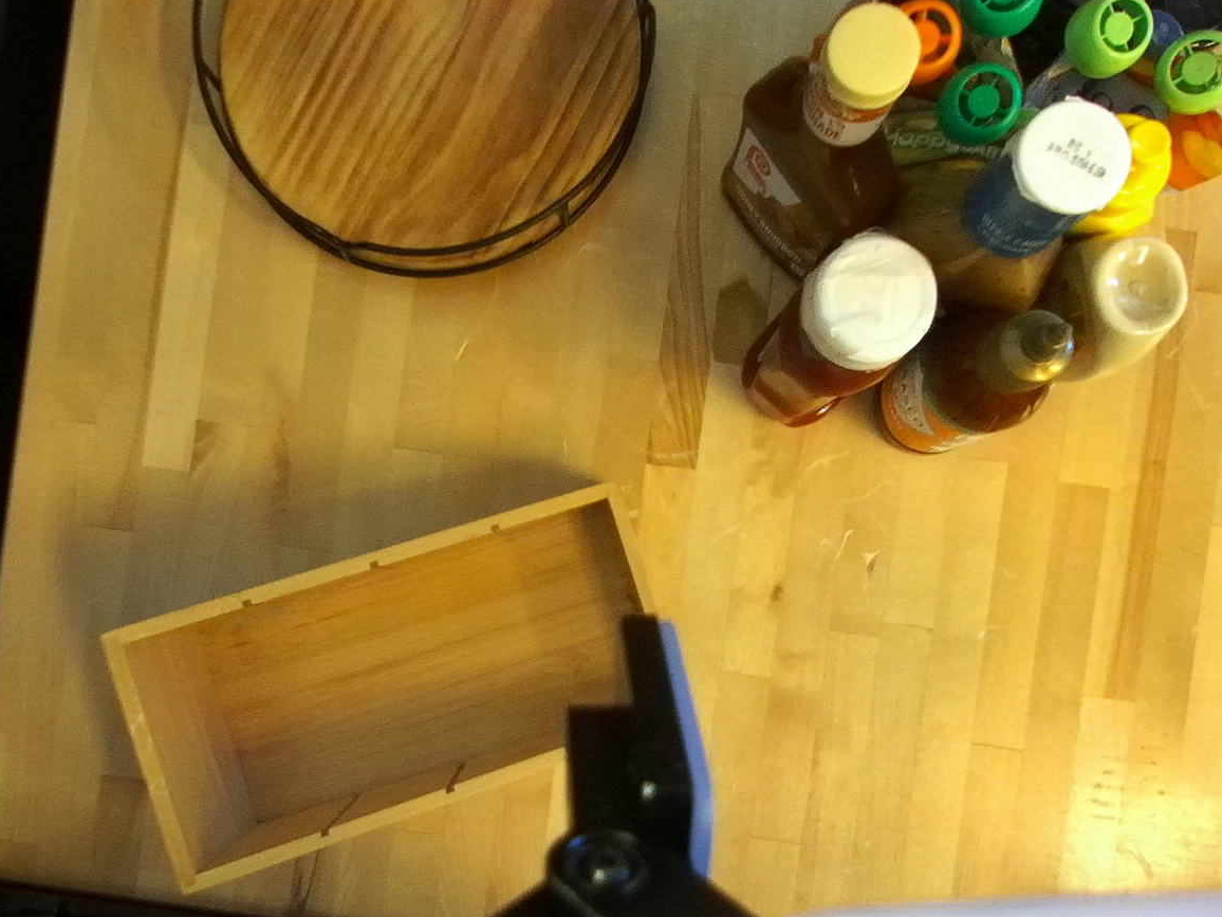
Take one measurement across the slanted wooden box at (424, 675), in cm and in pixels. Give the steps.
Real span ≈ 26.8 cm
Edges: (141, 765), (644, 606)
Span in pixels = sqrt((644 - 141)^2 + (765 - 606)^2) = 528 px
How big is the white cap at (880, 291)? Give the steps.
Real span ≈ 5.8 cm
Edges: (818, 349), (922, 254)
Span in pixels = sqrt((922 - 818)^2 + (349 - 254)^2) = 141 px
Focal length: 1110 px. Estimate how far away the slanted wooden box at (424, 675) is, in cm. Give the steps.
Depth = focal length * real span / span in pixels = 1110 * 26.8 / 528 = 56.3 cm
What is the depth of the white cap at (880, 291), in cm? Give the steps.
Depth = focal length * real span / span in pixels = 1110 * 5.8 / 141 = 45.7 cm
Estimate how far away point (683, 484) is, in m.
0.62
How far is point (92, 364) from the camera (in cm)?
62.8
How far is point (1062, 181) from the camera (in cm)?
40.4
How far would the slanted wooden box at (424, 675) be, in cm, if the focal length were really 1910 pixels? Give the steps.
Depth = focal length * real span / span in pixels = 1910 * 26.8 / 528 = 96.9 cm
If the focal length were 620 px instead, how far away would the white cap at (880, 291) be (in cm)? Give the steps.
Depth = focal length * real span / span in pixels = 620 * 5.8 / 141 = 25.5 cm
